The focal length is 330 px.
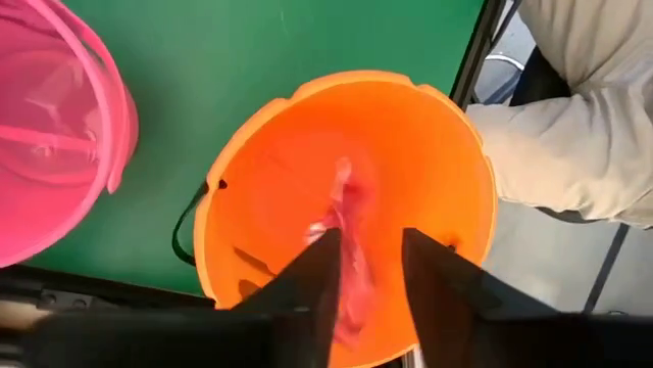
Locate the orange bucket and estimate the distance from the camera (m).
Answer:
(429,153), 0.242 m

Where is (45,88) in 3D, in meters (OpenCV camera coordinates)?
(-0.208, -0.072, 0.239)

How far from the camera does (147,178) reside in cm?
27.4

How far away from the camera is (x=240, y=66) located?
0.909ft

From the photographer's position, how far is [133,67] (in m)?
0.256

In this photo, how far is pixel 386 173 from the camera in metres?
0.280

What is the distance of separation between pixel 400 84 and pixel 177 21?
194mm

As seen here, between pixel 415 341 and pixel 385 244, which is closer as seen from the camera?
pixel 415 341

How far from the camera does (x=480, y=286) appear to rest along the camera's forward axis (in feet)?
0.217

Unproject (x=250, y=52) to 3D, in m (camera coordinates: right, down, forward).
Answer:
(-0.066, -0.113, 0.277)

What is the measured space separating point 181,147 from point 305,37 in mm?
143

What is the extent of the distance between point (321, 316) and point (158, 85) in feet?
0.853

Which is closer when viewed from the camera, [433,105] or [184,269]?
[433,105]

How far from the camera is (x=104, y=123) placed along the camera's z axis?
15.9 cm

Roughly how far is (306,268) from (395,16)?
29.8 centimetres

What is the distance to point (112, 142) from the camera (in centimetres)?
16.5

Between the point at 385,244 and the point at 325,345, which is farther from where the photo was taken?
the point at 385,244

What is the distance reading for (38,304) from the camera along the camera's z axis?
0.857ft

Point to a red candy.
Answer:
(347, 230)
